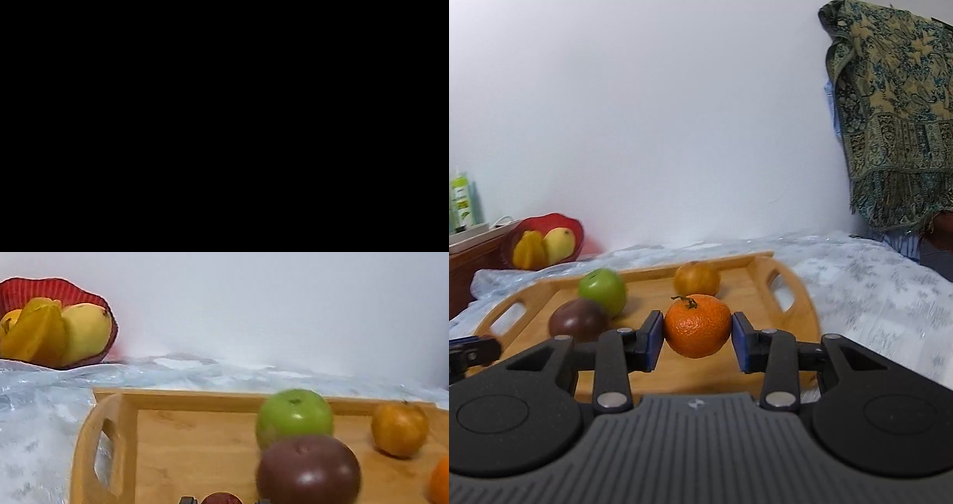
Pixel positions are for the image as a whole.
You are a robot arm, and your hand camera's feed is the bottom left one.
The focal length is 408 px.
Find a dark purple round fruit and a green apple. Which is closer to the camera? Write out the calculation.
Dark purple round fruit: pixel (309, 479), depth ≈ 22.7 cm
Green apple: pixel (294, 416), depth ≈ 28.4 cm
Comparison: 22.7 < 28.4
Closer: dark purple round fruit
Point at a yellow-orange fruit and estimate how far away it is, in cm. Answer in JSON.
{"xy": [400, 428], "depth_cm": 32.6}
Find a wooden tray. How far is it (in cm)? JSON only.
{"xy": [175, 447], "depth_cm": 32.3}
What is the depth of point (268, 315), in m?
0.730
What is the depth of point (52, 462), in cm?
28.8
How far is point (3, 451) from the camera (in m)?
0.299
